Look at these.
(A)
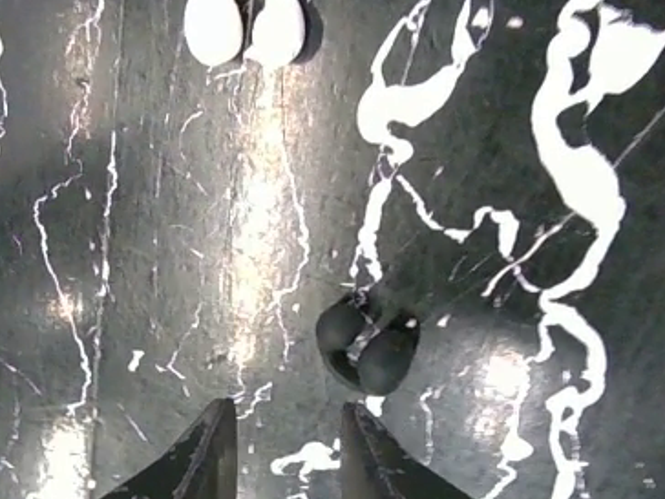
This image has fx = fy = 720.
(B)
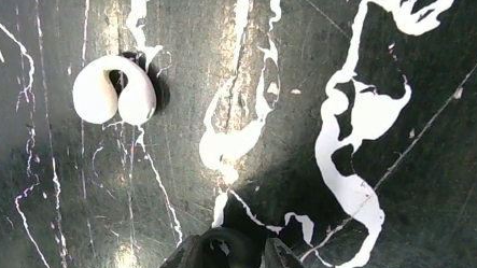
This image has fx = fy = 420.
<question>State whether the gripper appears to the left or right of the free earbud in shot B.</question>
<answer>right</answer>
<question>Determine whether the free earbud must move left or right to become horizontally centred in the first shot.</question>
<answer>right</answer>
